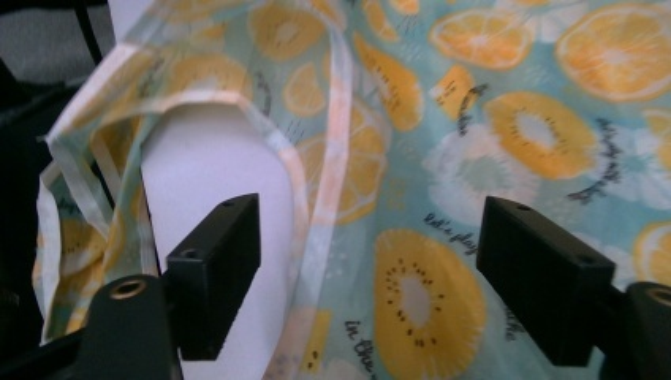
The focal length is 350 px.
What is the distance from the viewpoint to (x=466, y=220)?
131 millimetres

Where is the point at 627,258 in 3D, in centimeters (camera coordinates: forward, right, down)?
(11.8, 10.1, 2.4)

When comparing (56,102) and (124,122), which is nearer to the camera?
(124,122)

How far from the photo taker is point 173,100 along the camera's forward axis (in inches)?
6.49

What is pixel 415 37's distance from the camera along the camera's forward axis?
17.9 centimetres

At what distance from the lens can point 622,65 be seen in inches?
6.17

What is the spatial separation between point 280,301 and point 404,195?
0.204ft

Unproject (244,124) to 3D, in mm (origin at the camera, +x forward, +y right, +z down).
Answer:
(162, -43, -31)

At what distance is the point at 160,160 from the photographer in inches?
6.18

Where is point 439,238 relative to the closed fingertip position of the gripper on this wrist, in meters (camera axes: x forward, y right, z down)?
(0.016, 0.030, 0.012)

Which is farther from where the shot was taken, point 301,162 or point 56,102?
point 56,102

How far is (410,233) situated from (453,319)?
1.29 inches

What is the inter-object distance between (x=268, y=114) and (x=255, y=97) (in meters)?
0.01

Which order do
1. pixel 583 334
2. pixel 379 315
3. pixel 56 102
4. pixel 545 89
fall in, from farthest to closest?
pixel 56 102 > pixel 545 89 > pixel 379 315 > pixel 583 334

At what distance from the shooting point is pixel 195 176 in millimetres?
151

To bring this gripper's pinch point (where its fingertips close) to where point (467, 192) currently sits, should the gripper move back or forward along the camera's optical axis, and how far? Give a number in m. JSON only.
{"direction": "forward", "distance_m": 0.024}

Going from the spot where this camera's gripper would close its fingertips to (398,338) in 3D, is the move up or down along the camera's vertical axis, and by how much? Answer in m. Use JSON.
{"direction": "down", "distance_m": 0.042}

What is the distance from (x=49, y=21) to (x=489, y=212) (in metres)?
1.77

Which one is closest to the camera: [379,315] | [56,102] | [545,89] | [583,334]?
[583,334]

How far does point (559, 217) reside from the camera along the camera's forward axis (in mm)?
128

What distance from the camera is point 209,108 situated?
6.66 inches

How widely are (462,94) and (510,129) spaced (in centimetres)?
2.6

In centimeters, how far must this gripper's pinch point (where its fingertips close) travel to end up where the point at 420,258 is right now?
3.2

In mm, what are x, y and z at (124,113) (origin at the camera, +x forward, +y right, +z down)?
(159, -98, -36)

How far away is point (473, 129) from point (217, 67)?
0.409 feet

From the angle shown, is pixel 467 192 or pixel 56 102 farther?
pixel 56 102

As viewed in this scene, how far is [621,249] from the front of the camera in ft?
0.39
